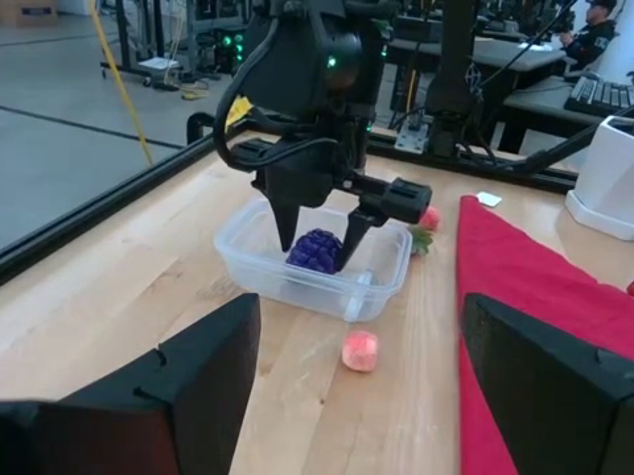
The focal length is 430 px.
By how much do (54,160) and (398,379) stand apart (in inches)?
114.62

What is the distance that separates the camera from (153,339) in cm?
34.0

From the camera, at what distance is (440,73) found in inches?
25.95

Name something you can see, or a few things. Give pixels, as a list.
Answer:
- tupperware [246,251]

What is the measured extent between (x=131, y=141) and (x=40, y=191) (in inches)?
33.93

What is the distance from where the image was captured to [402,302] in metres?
0.412

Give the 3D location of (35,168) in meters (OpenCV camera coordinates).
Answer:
(-1.656, -0.407, 2.527)

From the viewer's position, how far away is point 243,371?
9.1cm

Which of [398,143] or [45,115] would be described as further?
[45,115]

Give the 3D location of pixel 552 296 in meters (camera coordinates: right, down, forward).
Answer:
(0.248, 0.062, 0.442)

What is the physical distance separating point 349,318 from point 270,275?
3.14 inches

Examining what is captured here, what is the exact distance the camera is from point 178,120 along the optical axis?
3368 mm

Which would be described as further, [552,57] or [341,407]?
[552,57]

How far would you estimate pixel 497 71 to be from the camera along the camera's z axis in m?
0.956

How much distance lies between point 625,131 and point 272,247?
535 millimetres

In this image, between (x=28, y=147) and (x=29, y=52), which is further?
(x=29, y=52)

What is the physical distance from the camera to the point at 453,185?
26.71 inches

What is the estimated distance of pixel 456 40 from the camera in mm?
603
